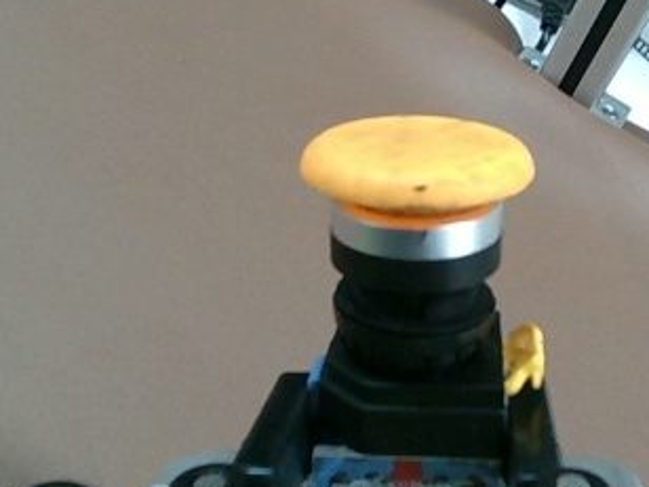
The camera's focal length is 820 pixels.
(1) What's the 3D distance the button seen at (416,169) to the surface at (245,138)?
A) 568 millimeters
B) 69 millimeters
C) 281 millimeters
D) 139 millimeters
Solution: C
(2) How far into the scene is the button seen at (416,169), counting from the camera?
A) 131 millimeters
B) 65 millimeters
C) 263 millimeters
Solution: A
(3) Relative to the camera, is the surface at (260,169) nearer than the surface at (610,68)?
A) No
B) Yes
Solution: B
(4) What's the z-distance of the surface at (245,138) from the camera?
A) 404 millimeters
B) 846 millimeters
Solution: A
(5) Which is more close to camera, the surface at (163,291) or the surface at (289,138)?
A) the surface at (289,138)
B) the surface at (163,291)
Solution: B
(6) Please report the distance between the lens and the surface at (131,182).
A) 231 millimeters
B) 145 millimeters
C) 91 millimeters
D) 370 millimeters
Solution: D
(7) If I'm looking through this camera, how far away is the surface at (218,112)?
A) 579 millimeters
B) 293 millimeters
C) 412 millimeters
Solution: C
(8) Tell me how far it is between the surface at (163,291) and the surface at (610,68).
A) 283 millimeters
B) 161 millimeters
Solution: A
